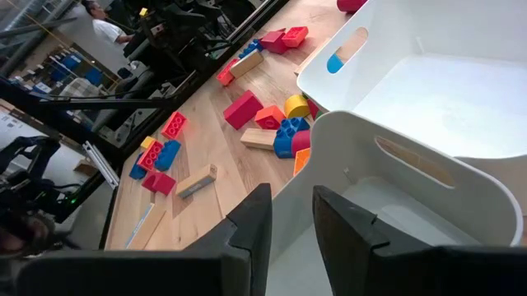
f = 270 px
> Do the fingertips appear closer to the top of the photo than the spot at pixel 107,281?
yes
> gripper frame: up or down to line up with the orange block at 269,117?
down
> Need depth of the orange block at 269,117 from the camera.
approximately 36.4 cm
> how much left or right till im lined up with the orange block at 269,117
0.7 cm to the left
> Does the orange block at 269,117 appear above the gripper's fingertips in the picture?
yes
